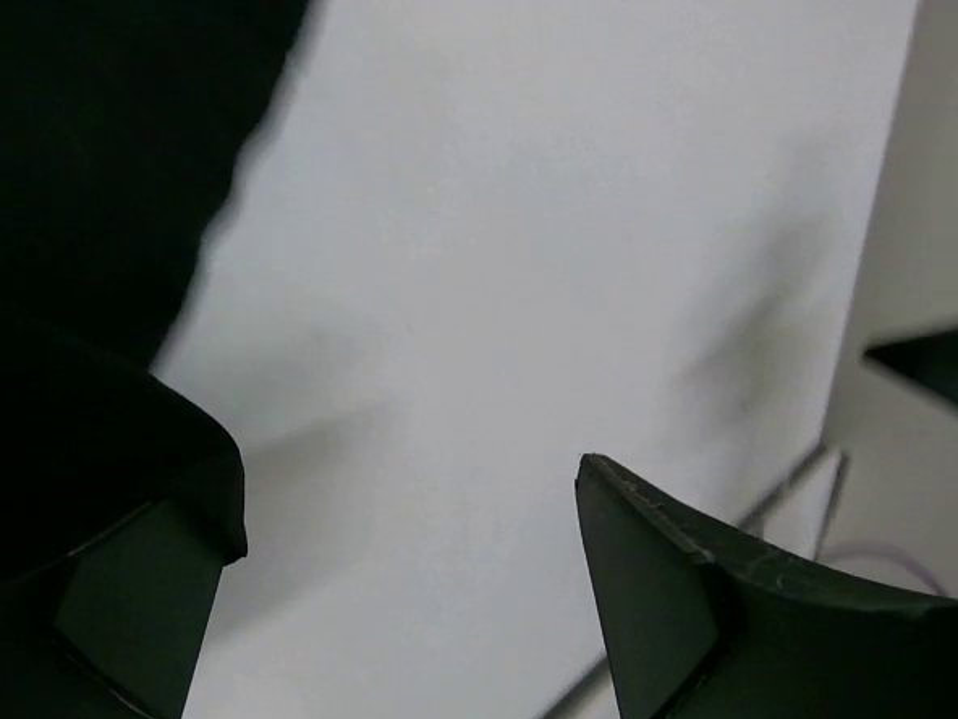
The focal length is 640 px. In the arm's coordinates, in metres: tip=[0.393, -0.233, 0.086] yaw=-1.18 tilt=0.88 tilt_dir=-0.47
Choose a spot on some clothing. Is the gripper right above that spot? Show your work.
Clothing: pixel (68, 195)
Spot straight below the gripper: (257, 388)
Offset right in the image ≈ -0.047 m
Offset up in the image ≈ 0.060 m
Image right, in the arm's axes = (cos(yaw), sin(yaw)) = (cos(-1.18), sin(-1.18)) = (0.381, -0.925)
Image up, in the arm's axes = (-sin(yaw), cos(yaw)) = (0.925, 0.381)
Move = offset right * image right + offset up * image up = -0.047 * (0.381, -0.925) + 0.060 * (0.925, 0.381) = (0.038, 0.066) m
Target = tip + move = (0.393, -0.233) + (0.038, 0.066) = (0.431, -0.167) m
Length of the move = sqrt(0.038^2 + 0.066^2) = 0.076 m
Lined up (within 0.02 m)? 0.076 >= 0.02, so no
